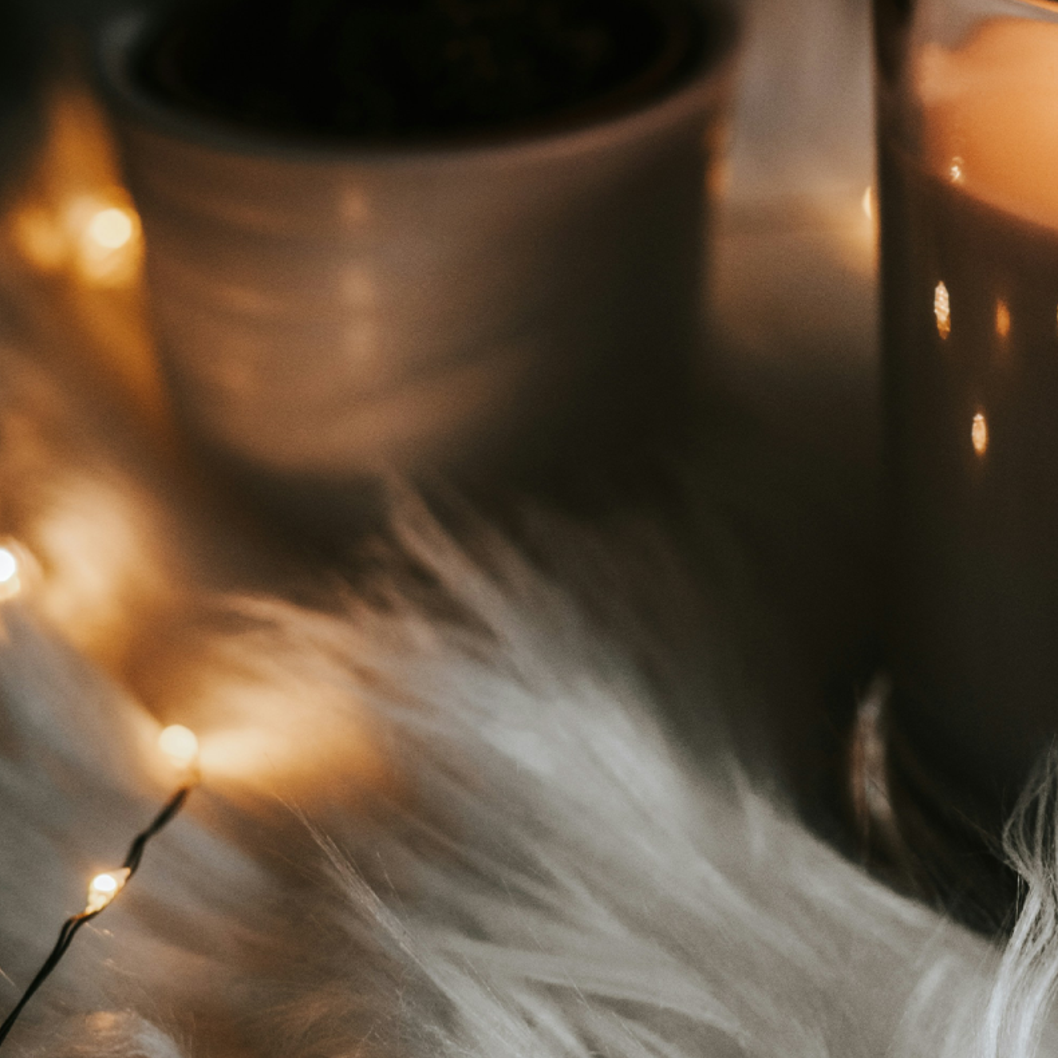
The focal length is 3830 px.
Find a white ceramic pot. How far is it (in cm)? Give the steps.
Position in the image: (426, 279)
Endpoints: (150, 283), (698, 273)
Span in the image = sqrt((698 - 150)^2 + (283 - 273)^2) = 548 px
True span ≈ 5.9 cm
Depth = focal length * true span / span in the image = 3830 * 5.9 / 548 = 41.2 cm
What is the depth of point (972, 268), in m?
0.335
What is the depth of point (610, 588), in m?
0.393
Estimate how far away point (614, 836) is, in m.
0.352
